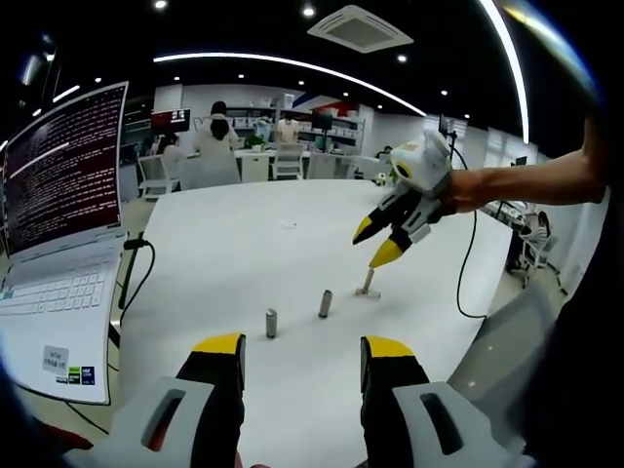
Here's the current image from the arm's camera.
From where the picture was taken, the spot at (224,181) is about 1.231 meters away.
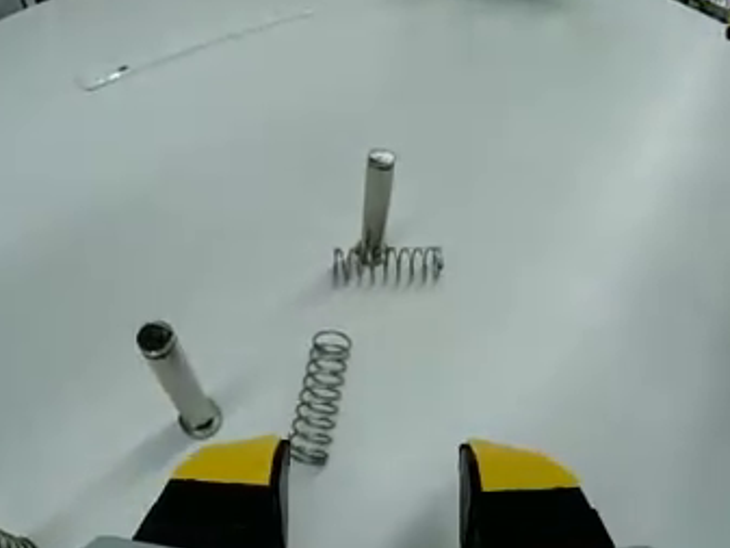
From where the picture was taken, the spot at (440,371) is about 0.185 meters away.
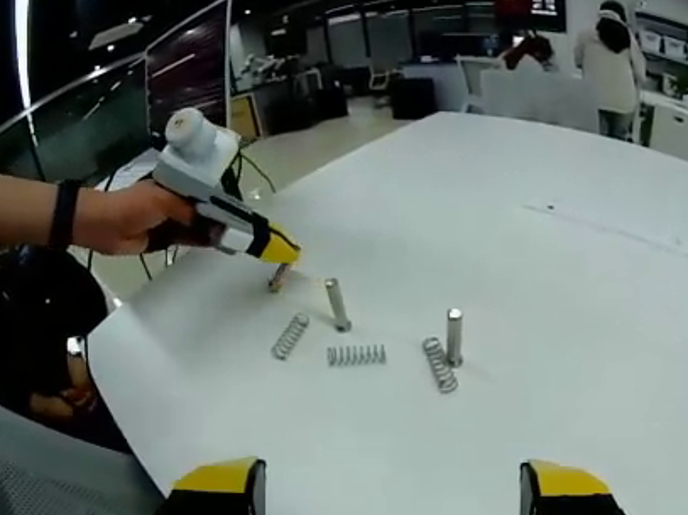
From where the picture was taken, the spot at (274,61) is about 4.811 meters away.
